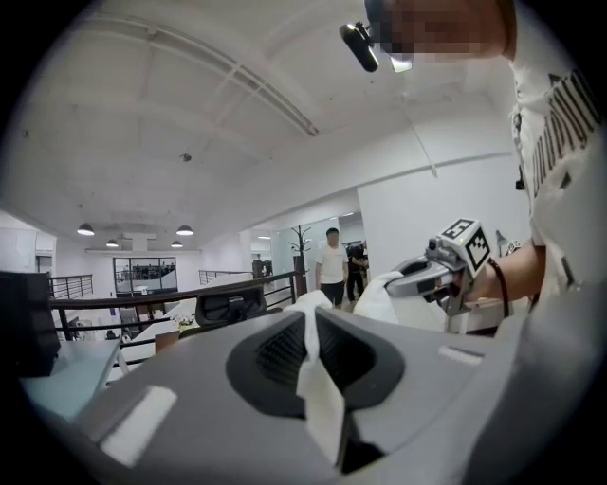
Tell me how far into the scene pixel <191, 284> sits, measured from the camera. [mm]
6021 millimeters or so.

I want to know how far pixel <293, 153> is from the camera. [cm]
It's about 256.9 centimeters away.

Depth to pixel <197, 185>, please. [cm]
Estimated at 345.8 centimeters.

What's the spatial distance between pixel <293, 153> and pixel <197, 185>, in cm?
305.1 centimeters

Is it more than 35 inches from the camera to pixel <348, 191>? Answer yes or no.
Yes

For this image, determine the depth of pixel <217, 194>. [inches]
I'd estimate 166.0 inches.

